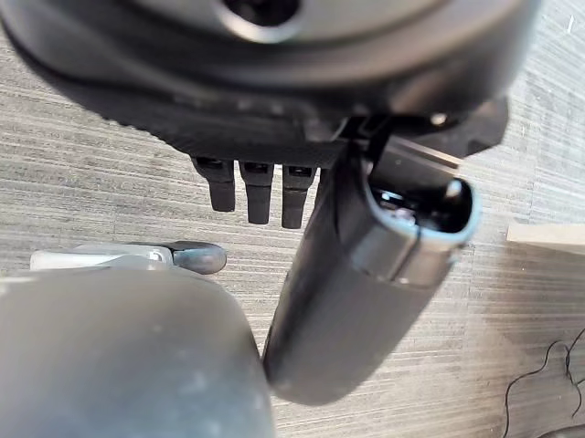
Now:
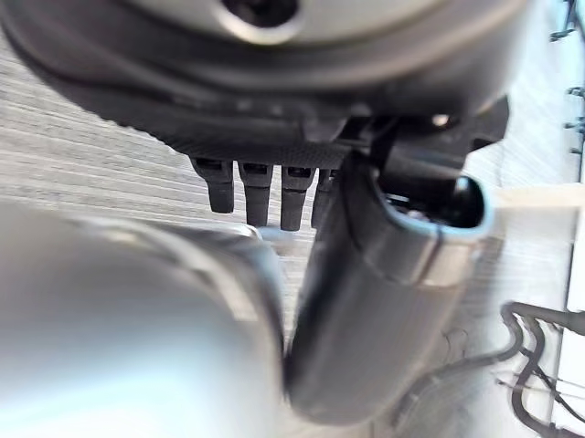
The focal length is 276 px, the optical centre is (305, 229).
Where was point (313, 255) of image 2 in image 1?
on the gripper
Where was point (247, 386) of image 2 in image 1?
out of view
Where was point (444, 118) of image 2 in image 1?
on the gripper
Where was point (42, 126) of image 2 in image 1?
[181, 215]
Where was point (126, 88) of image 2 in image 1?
on the gripper
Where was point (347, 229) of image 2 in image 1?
on the gripper
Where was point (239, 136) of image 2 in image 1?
on the gripper
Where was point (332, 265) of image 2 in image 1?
on the gripper
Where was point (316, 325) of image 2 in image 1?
on the gripper
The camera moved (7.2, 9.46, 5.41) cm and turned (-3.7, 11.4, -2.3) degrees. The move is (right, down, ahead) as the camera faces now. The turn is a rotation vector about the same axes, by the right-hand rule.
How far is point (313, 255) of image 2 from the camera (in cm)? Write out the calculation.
Match in image 1: it moves with the camera, so can't triangulate
Depth ~ 7.3 cm
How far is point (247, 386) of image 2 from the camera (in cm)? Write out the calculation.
Match in image 1: out of view, so can't triangulate
Depth ~ 8.5 cm
